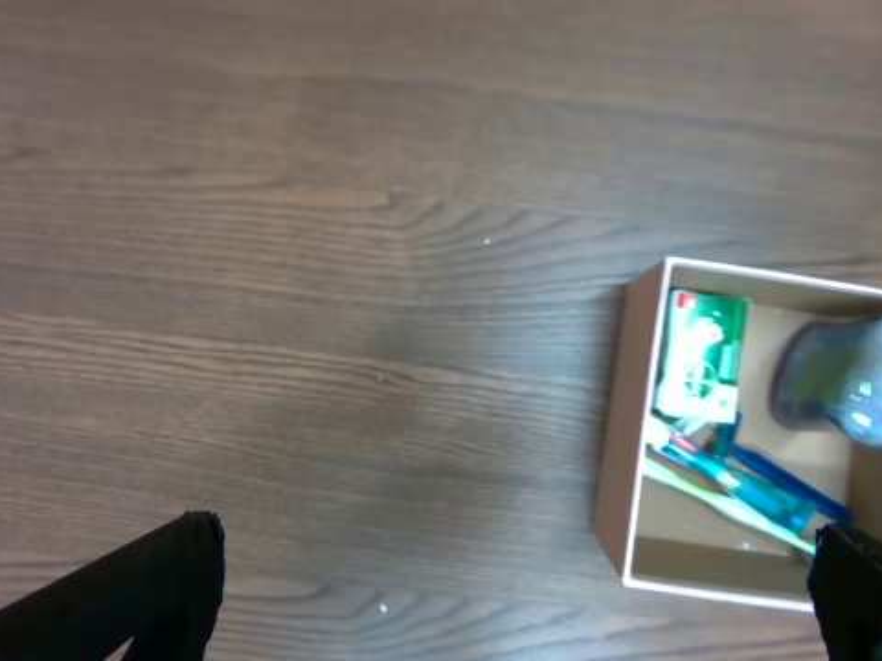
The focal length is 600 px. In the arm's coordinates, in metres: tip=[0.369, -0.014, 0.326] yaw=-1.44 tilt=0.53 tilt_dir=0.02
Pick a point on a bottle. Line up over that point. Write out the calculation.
Bottle: at (871, 377)
Spot straight below the gripper: (493, 412)
Error right in the image ≈ 0.209 m
Error up in the image ≈ 0.027 m
Image right, in the arm's axes = (cos(yaw), sin(yaw)) = (cos(-1.44), sin(-1.44)) = (0.130, -0.991)
Image up, in the arm's axes = (-sin(yaw), cos(yaw)) = (0.991, 0.130)
Move = error right * image right + error up * image up = 0.209 * (0.130, -0.991) + 0.027 * (0.991, 0.130) = (0.054, -0.204) m
Goal = tip + move = (0.369, -0.014) + (0.054, -0.204) = (0.423, -0.218) m
Distance to move = sqrt(0.054^2 + (-0.204)^2) = 0.211 m
Already lined up (within 0.02 m)? 0.211 >= 0.02, so no
